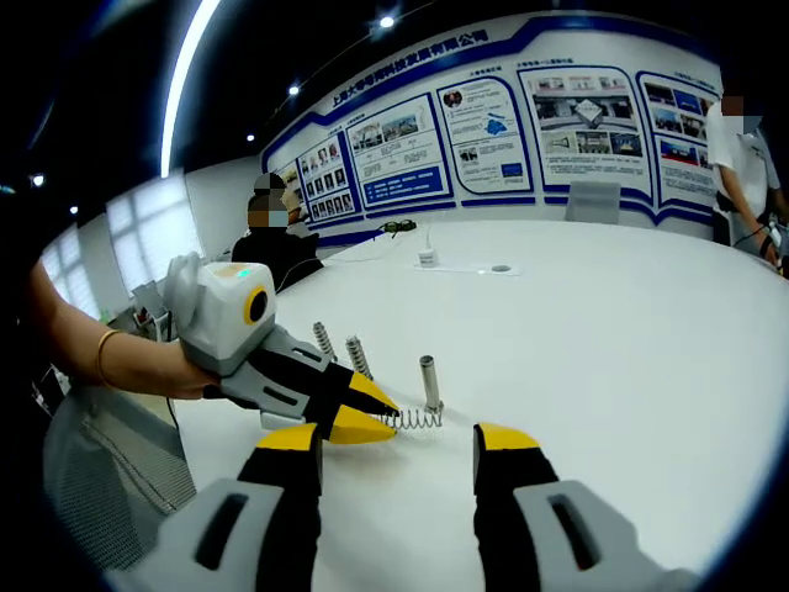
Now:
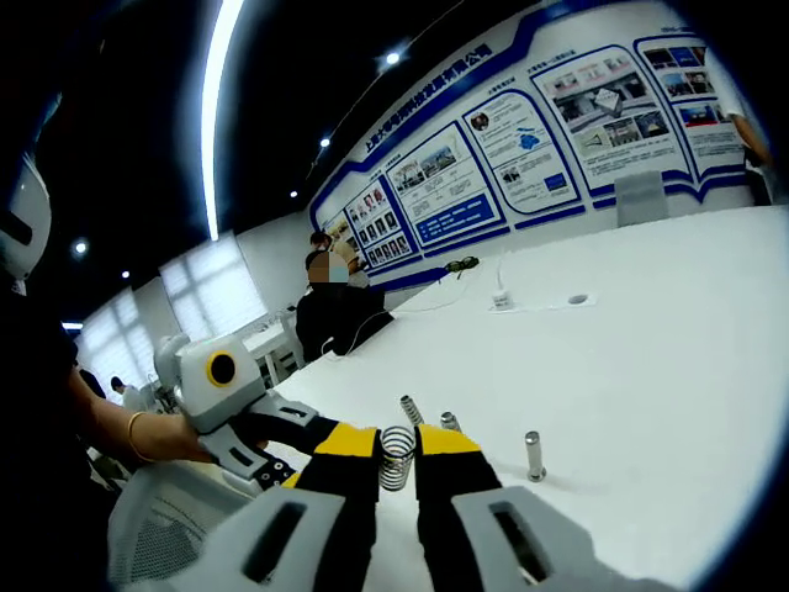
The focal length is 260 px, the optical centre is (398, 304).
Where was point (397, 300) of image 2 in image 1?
[331, 251]
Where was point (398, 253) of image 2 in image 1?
[341, 210]
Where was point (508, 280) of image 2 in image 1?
[436, 242]
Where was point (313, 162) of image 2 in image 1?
[277, 108]
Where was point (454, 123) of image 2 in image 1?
[426, 95]
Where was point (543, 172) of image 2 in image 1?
[501, 158]
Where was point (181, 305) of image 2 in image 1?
[122, 244]
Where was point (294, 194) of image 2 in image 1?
[250, 137]
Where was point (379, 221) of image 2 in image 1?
[328, 176]
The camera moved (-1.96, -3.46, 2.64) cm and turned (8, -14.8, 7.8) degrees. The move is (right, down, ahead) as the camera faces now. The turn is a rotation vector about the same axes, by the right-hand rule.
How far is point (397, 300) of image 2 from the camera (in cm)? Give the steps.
Match in image 1: (331, 251)
Lens distortion: small
With the camera's turn undone = (331, 251) rotated by (-8, 14.8, -7.8) degrees = (396, 294)
Disparity in y = 294 − 300 = -6 px, too small to triangulate
Depth by eye ≈ 405.1 cm
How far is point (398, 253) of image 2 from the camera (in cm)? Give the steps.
Match in image 1: (341, 210)
Lens distortion: small
With the camera's turn undone = (341, 210) rotated by (-8, 14.8, -7.8) degrees = (401, 255)
Disparity in x = 401 − 398 = 3 px, too small to triangulate
Depth by eye ≈ 347.1 cm
